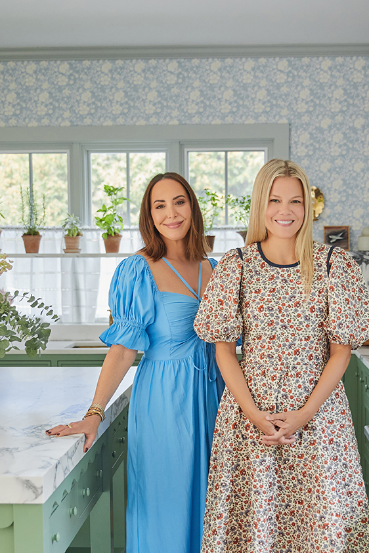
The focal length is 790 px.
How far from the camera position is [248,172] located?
5215 mm

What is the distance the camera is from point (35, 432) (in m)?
2.01

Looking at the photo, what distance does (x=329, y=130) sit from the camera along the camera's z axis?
5026mm

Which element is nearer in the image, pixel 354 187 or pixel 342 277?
pixel 342 277

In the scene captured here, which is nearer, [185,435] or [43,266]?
[185,435]

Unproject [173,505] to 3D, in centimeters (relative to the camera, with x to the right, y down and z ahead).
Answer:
(-3, 69, 232)

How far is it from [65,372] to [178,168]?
246 cm

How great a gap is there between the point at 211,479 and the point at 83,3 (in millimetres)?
2808

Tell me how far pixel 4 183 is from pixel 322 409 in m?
3.72

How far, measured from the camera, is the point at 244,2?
4.10 m

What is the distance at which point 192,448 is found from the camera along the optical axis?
7.65ft

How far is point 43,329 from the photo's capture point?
241 centimetres

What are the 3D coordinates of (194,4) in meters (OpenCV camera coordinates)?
(0.05, -1.36, 4.15)

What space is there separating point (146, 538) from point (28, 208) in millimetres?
3363

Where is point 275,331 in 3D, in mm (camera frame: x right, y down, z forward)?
(247, 150, 2131)

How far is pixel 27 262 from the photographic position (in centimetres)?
531

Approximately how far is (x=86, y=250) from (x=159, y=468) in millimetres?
3097

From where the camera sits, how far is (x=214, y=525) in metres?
2.15

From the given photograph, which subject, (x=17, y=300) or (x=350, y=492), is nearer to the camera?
(x=350, y=492)

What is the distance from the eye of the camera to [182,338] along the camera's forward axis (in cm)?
237

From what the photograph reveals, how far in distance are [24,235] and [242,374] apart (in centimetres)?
330
